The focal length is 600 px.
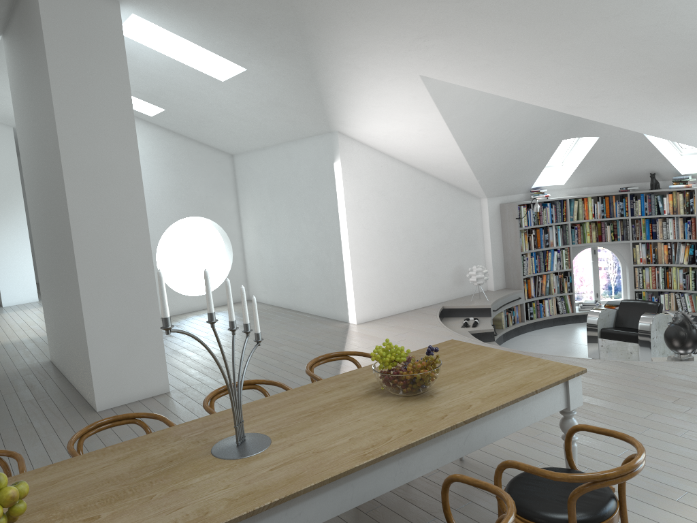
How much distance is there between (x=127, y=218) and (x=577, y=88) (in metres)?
4.30

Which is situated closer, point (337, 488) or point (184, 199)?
point (337, 488)

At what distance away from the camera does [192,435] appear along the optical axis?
112 inches

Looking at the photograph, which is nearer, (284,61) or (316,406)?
(316,406)

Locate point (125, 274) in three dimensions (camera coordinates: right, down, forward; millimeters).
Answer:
(-2151, 296, 5823)

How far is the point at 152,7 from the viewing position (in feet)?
18.7

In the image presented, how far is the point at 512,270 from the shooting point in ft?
31.4

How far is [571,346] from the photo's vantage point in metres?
8.60

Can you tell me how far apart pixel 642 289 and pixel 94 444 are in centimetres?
818

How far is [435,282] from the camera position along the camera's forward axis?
29.6 feet

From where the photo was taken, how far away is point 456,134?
712 centimetres

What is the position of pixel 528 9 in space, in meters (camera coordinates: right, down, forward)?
(1.28, -1.66, 4.27)

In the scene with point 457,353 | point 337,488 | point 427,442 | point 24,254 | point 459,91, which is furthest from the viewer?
point 24,254

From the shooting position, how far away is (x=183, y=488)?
2326 millimetres

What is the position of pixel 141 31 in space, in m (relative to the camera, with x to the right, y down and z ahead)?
(-2.27, -2.33, 6.64)

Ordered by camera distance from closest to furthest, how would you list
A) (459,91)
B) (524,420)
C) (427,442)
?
(427,442) → (524,420) → (459,91)

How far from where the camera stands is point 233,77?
6967 mm

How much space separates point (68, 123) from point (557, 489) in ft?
16.4

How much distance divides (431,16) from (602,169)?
585 cm

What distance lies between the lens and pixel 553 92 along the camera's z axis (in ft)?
17.8

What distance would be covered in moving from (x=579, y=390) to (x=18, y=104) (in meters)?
6.90

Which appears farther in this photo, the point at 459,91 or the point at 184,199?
the point at 184,199

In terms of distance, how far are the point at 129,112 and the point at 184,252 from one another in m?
11.9
